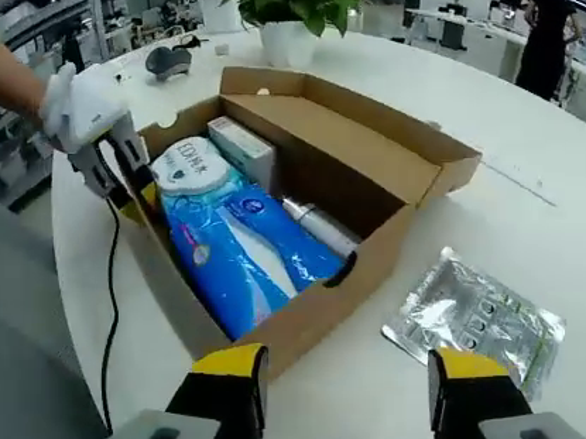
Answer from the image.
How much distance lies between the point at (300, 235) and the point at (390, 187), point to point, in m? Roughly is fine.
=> 0.08 metres
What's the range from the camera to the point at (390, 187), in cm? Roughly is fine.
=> 22 centimetres
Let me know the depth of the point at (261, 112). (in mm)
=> 315 millimetres
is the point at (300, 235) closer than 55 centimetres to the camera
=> Yes
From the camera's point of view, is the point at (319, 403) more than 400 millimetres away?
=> No
